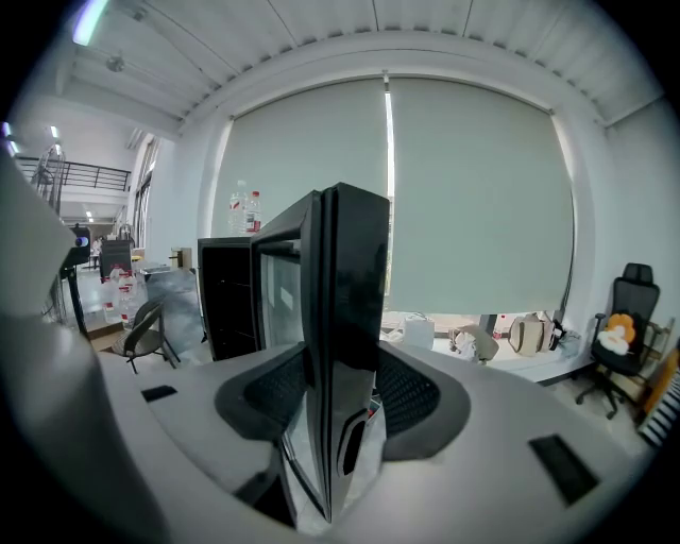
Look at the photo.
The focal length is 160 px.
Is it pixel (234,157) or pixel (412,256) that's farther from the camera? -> pixel (234,157)
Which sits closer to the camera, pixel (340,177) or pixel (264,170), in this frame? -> pixel (340,177)
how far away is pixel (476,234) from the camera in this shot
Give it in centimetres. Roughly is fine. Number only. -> 88
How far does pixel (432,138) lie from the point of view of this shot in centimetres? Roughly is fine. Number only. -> 87
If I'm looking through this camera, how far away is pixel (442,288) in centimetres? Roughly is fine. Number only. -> 97
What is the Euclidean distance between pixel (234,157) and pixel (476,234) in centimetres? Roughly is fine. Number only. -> 230
